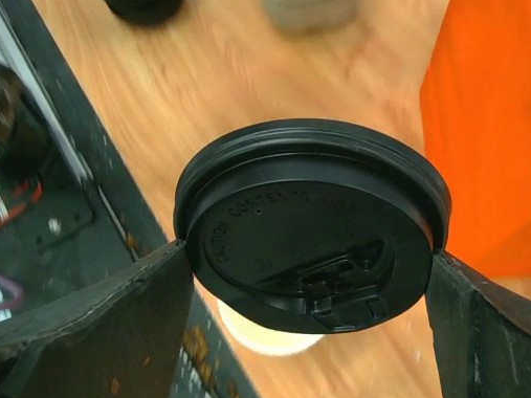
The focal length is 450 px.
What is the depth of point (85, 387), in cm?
8.1
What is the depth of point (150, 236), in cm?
45.1
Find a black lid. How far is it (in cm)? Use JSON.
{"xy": [313, 209], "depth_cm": 12.2}
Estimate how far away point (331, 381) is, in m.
0.400
